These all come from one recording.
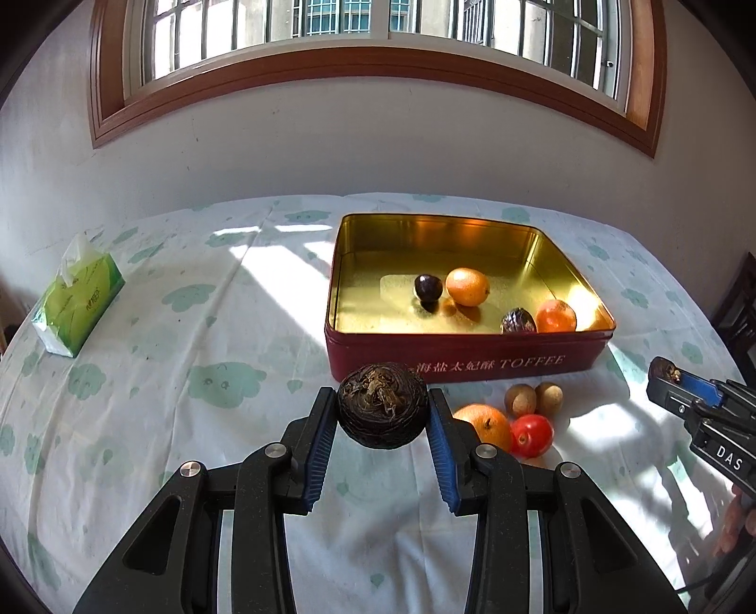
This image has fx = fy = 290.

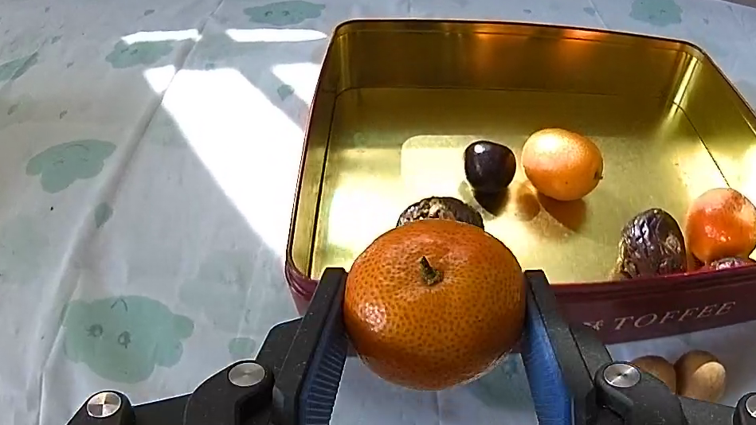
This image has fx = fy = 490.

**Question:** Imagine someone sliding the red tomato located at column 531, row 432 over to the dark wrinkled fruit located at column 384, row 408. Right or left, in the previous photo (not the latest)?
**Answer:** Left

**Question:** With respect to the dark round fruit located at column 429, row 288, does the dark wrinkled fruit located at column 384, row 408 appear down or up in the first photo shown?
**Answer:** Down

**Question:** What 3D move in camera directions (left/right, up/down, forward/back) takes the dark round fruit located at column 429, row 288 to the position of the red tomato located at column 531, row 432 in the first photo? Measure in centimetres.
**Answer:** Right by 4.8 centimetres, down by 9.6 centimetres, back by 10.6 centimetres

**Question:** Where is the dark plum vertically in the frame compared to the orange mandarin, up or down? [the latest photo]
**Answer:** Up

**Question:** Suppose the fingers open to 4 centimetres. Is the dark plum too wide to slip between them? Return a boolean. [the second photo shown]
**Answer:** False

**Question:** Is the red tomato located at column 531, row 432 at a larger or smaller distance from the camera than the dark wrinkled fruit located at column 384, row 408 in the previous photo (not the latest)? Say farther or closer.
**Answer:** Farther

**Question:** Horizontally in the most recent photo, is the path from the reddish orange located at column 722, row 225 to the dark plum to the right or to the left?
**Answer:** Left

